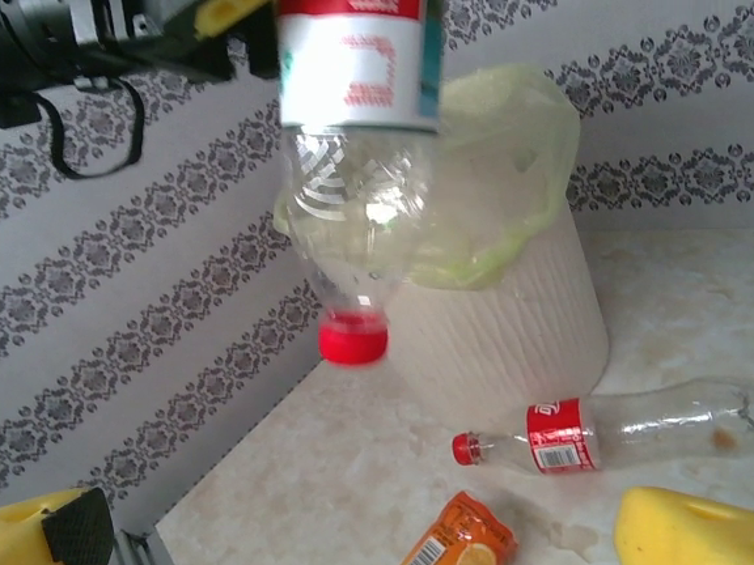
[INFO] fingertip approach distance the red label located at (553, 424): 28.4 cm.
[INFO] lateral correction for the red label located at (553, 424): Right.
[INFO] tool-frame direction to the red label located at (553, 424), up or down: Down.
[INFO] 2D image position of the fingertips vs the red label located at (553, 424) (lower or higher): Lower.
